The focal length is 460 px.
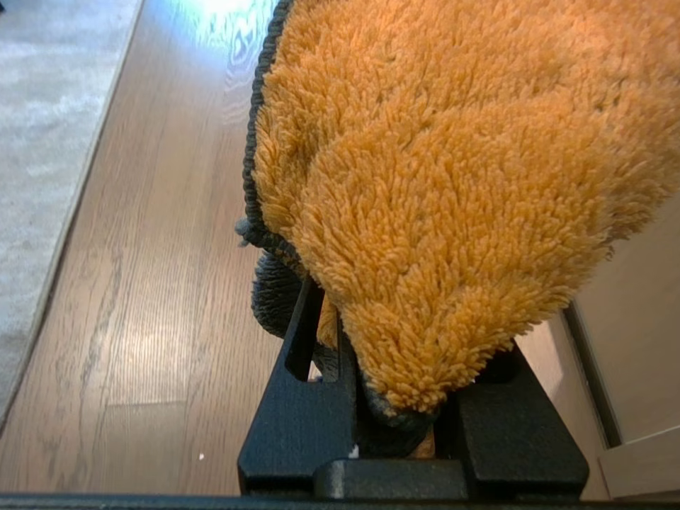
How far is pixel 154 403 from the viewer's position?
0.72 m

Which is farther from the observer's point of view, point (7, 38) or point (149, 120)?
point (7, 38)

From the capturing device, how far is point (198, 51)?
1.20 m

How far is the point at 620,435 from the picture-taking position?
63.0cm

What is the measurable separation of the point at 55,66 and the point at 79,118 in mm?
229

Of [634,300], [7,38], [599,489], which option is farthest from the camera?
[7,38]

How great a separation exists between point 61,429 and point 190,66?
88.6 cm

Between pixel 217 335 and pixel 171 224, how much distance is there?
0.27m

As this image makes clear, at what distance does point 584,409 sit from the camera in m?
0.70

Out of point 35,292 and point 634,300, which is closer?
point 634,300

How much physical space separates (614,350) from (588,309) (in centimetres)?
7.6

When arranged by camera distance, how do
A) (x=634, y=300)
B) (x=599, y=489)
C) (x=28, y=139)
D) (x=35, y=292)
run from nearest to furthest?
1. (x=634, y=300)
2. (x=599, y=489)
3. (x=35, y=292)
4. (x=28, y=139)

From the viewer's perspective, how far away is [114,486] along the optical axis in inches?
25.01

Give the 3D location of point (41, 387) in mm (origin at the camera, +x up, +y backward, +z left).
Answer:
(-216, -740, 489)

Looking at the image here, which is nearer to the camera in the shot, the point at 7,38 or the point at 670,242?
the point at 670,242

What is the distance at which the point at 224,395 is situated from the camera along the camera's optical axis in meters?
0.73

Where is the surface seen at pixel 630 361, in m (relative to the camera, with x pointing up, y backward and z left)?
(-0.141, -0.588, -0.385)

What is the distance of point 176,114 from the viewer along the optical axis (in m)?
1.07

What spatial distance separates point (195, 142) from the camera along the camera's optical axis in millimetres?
1025

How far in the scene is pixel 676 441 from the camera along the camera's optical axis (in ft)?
1.64

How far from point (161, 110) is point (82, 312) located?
52.1 cm

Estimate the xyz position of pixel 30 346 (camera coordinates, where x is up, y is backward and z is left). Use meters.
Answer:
(-0.155, -0.771, 0.528)

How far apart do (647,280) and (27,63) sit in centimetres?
144.3
